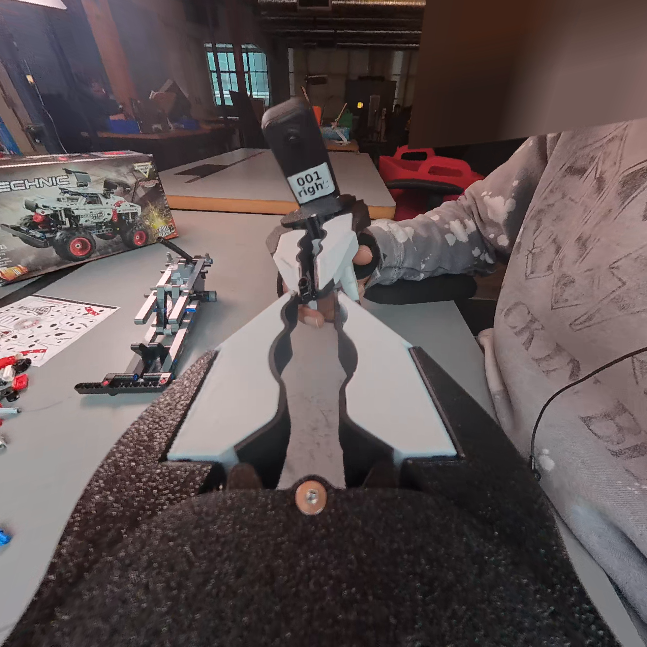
[request] farther from camera: the grey table at x=87, y=455 than the printed cardboard set box at x=80, y=210? Answer yes or no.
[reply] no
[request] How far does the white sticker sheet at x=45, y=322 lie from the point of view of this shot?
[reply] Roughly 32.4 centimeters.
[request] checking depth order, the point at x=203, y=314 or the point at x=223, y=430 nearer the camera?
[reply] Pretty sure it's the point at x=223, y=430.
[request] quick check: the point at x=66, y=205 or the point at x=365, y=179 closer to cam?
[reply] The point at x=66, y=205, it seems.
[request] Find the distance between the point at x=567, y=492 and the camera.
[reply] 17.0 centimeters from the camera.
[request] Give me the direct distance from the grey table at x=87, y=455 to the point at x=365, y=179.
[reply] Close to 98.6 centimeters.
[request] Tell me how far into the scene the point at x=327, y=17 sits, measured from the camera.
[reply] 451.8 centimeters, roughly.
